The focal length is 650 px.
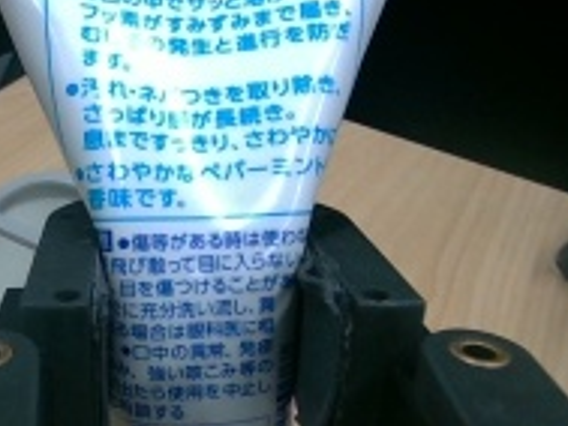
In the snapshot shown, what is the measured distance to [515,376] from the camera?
3.04 inches

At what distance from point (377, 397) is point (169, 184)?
0.127 feet

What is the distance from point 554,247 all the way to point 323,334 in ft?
1.279

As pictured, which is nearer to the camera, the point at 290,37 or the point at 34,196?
the point at 290,37

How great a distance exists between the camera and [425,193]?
1.545 feet

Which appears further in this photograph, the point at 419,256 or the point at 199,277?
the point at 419,256

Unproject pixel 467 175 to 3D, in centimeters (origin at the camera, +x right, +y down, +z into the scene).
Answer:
(12.3, -2.5, 49.4)

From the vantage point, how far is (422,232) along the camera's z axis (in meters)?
0.438

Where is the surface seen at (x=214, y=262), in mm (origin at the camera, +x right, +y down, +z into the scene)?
(-10, 7, 91)

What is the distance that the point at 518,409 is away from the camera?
7.1 centimetres

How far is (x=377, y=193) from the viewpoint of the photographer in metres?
0.464

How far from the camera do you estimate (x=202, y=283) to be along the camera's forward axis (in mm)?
91

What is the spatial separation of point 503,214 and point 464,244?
1.82 inches

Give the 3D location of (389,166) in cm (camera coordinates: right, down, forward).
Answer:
(7.1, -3.2, 49.1)

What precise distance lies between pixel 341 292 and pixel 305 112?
2.6 cm

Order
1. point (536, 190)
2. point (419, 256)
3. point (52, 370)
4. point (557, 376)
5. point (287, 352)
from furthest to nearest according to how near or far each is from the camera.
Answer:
point (536, 190) → point (419, 256) → point (557, 376) → point (287, 352) → point (52, 370)

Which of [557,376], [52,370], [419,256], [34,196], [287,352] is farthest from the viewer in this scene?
[419,256]

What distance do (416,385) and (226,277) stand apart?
28 mm

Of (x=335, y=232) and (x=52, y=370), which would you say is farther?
(x=335, y=232)

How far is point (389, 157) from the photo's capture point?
0.500 metres

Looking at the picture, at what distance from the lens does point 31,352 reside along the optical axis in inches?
2.74

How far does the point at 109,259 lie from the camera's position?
0.293ft
